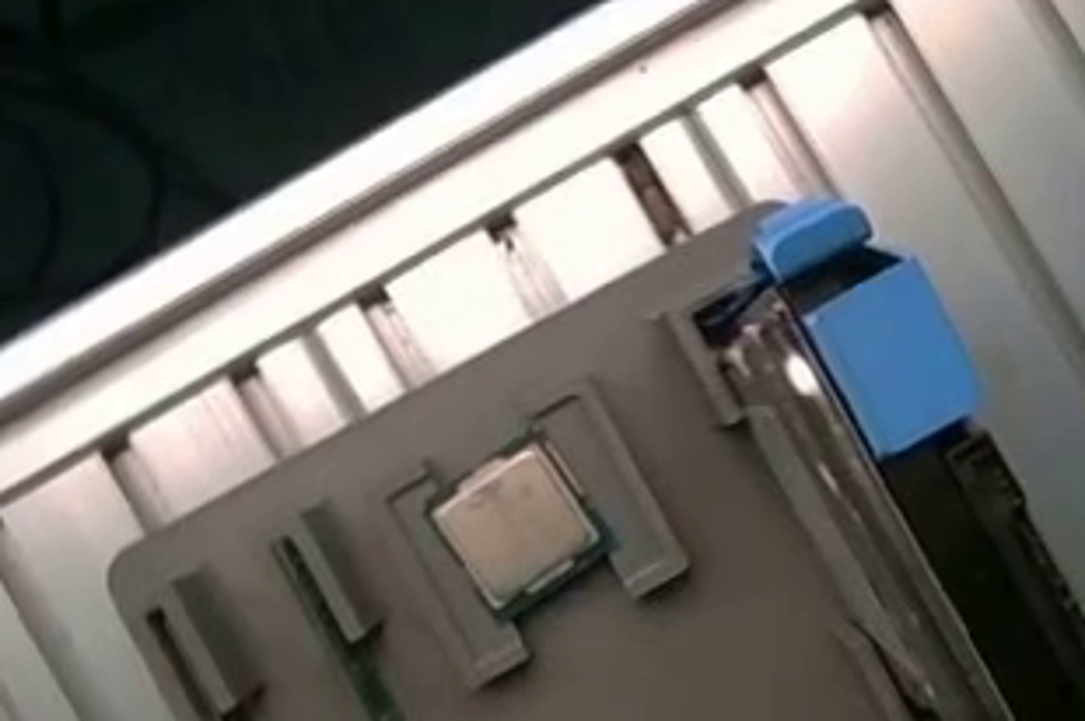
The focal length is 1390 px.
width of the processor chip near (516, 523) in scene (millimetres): 35
